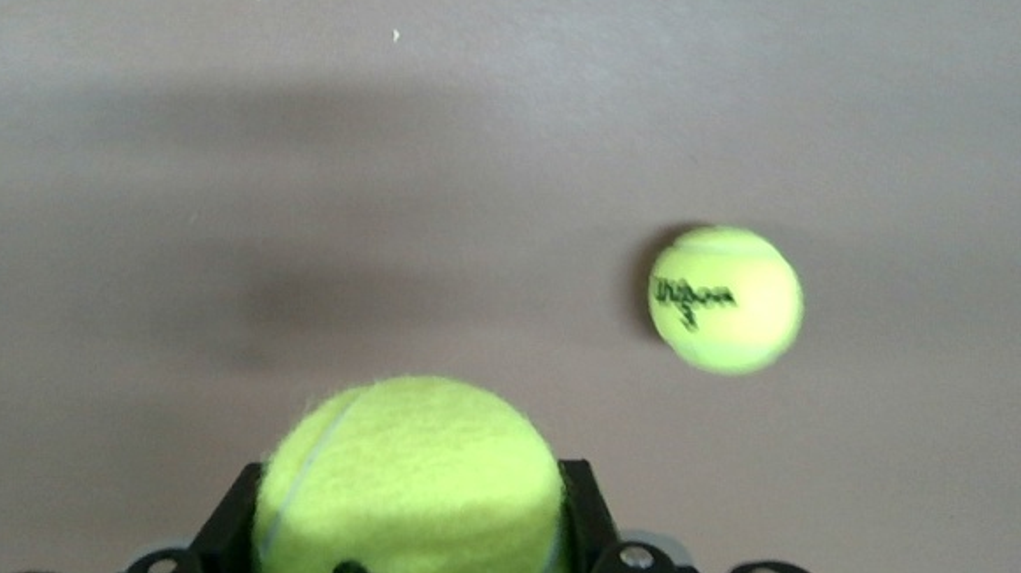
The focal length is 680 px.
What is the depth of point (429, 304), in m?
0.350
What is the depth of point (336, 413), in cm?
12.7
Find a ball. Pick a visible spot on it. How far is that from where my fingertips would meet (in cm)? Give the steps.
Where the fingertips would meet: at (418, 487), depth ~ 16.4 cm
Ball: at (406, 517), depth ~ 11.0 cm
Ahead = object depth - fingertip depth = 11.0 - 16.4 = -5.4 cm
Right of the fingertips ~ 0.2 cm
Down from the fingertips ~ -1.5 cm
Total distance = sqrt(ahead**2 + right**2 + down**2) = sqrt((-5.4)**2 + 0.2**2 + (-1.5)**2) = 5.6 cm
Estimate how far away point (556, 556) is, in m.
0.118
